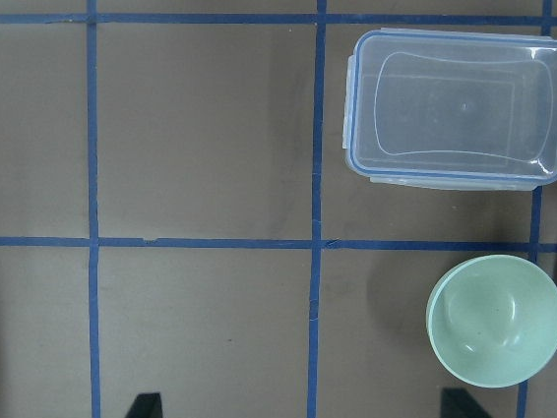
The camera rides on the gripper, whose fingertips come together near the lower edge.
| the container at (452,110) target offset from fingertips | Right: 0.160 m, up: 0.144 m and forward: 0.281 m |
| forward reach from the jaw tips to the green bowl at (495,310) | 0.337 m |
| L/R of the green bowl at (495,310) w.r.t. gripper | Right |
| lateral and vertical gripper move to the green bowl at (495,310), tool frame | Right: 0.240 m and down: 0.061 m |
